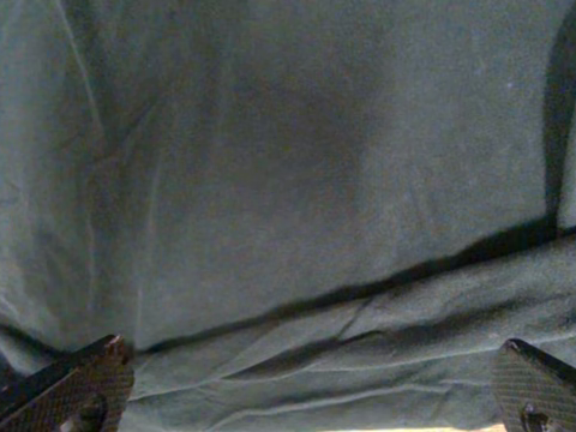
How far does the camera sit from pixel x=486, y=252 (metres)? 0.192
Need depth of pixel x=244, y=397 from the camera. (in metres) 0.293
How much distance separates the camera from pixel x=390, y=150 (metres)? 0.205
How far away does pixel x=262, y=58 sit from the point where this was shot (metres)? 0.230
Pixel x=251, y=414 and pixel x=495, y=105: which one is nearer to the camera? pixel x=495, y=105
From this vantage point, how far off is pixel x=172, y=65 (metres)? 0.264
